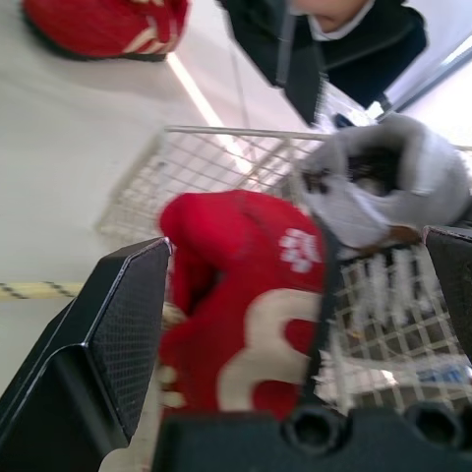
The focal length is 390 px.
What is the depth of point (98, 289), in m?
0.070
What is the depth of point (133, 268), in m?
0.079
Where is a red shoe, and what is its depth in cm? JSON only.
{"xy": [83, 29], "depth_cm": 31.5}
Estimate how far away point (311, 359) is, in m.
0.131
